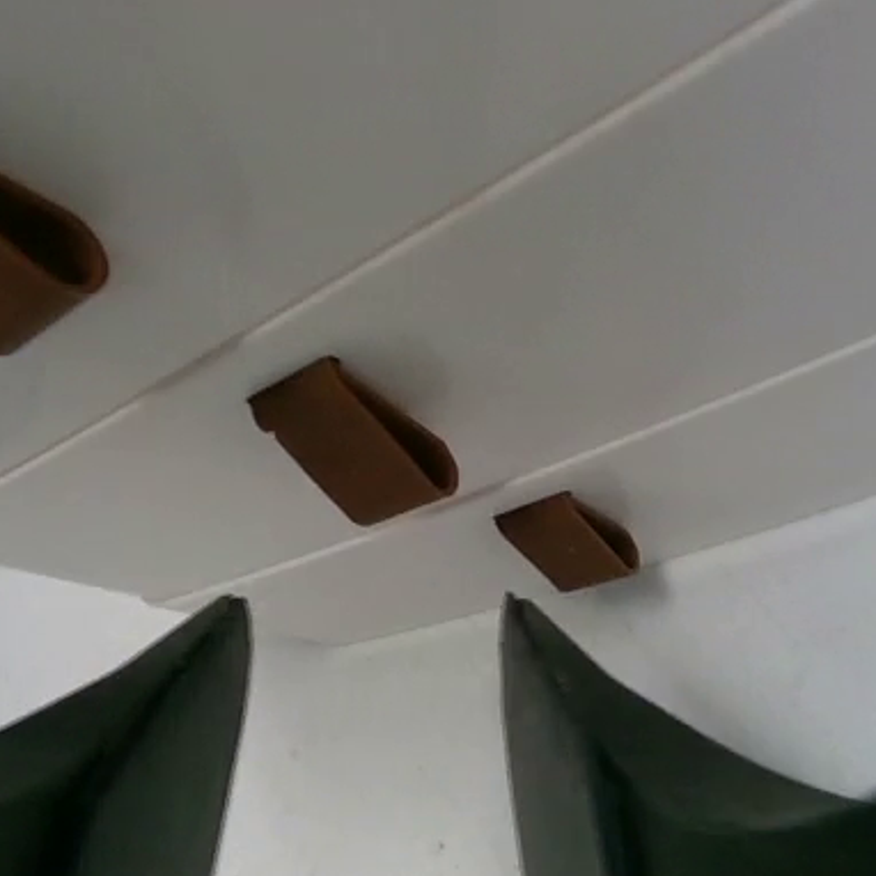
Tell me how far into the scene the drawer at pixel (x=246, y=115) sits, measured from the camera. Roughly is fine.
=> Roughly 10 cm.
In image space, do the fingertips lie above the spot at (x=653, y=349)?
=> No.
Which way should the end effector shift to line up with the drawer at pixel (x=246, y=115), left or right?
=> Left.
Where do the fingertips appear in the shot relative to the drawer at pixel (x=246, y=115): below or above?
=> Below.
